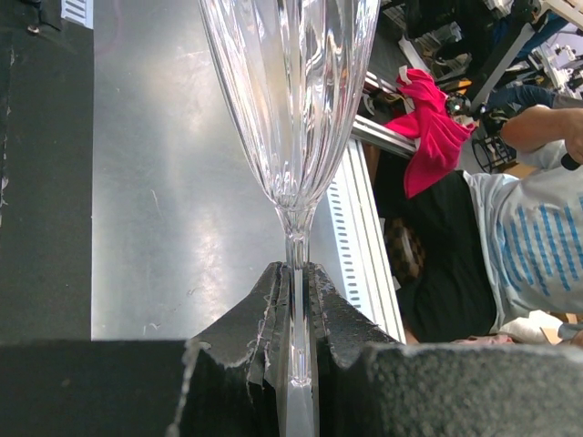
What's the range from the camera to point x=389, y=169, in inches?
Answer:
Looks like 37.5 in.
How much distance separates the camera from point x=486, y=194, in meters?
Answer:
1.007 m.
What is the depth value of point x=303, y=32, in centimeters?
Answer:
Close to 9.4 cm.
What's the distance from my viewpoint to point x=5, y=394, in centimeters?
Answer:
Close to 3.1 cm.
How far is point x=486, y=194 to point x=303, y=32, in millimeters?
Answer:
That's roughly 1043 mm.
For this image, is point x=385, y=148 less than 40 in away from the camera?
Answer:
yep
